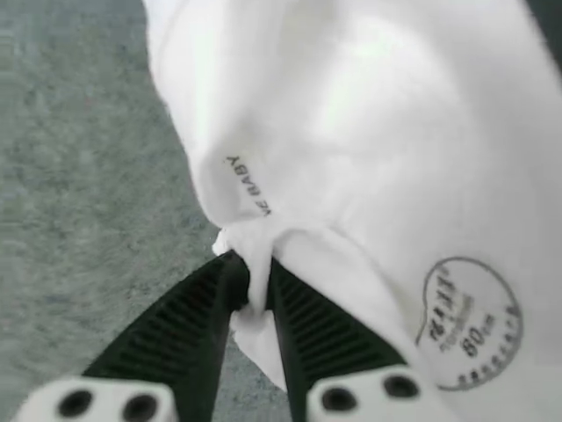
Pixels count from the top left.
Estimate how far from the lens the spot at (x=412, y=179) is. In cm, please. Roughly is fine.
About 11 cm.
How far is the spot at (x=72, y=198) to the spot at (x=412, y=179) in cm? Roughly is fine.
Best guess: 9 cm.
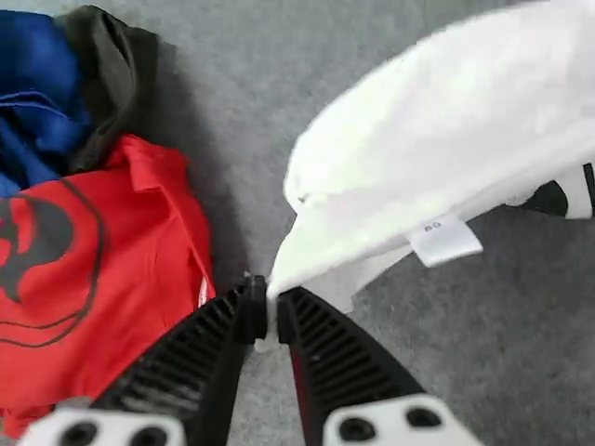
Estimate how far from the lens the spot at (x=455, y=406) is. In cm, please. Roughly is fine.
About 27 cm.
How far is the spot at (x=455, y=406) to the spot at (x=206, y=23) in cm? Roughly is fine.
Best guess: 33 cm.
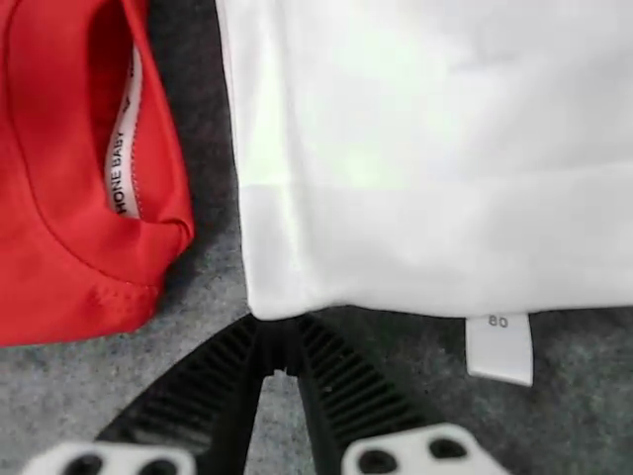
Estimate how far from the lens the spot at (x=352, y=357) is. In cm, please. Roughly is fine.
About 10 cm.
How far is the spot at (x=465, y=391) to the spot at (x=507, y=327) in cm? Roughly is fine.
Best guess: 2 cm.
